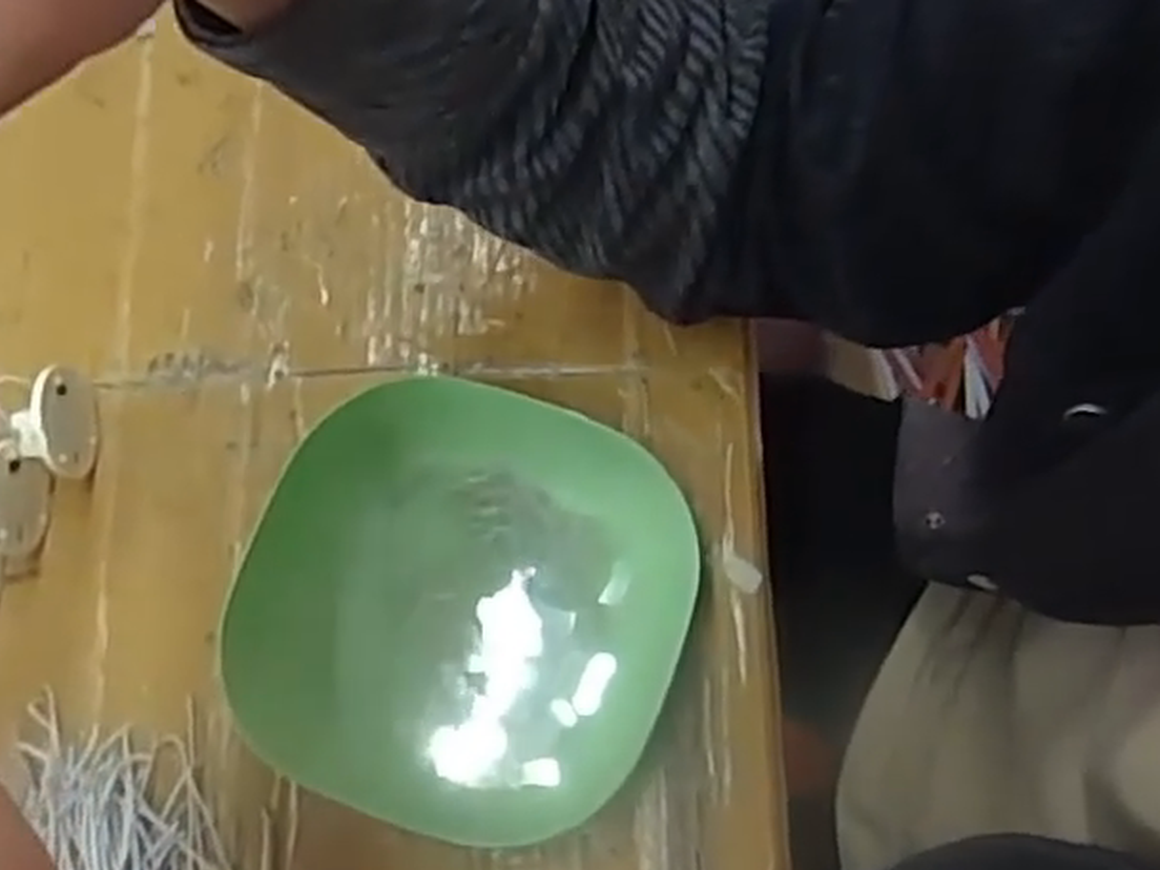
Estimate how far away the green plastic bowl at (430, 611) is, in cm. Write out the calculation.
Edge pixels: (554, 402), (387, 823)
True size: about 15.0 cm
Size in pixels = sqrt((554 - 387)^2 + (823 - 402)^2) = 453 px
Focal length: about 1140 px
Distance from the camera = focal length * true size / size in pixels = 1140 * 15.0 / 453 = 37.7 cm
